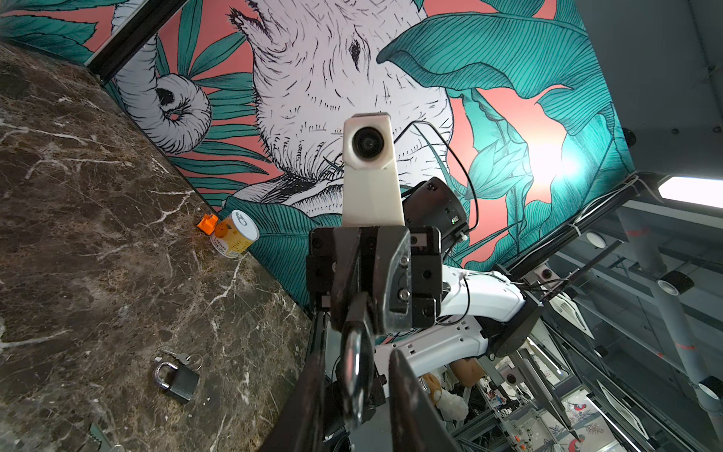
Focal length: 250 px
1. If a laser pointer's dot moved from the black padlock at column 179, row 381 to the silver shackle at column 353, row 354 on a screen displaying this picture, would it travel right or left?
right
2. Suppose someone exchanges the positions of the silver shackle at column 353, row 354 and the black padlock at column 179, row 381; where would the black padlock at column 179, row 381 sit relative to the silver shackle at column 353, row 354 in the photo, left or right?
right
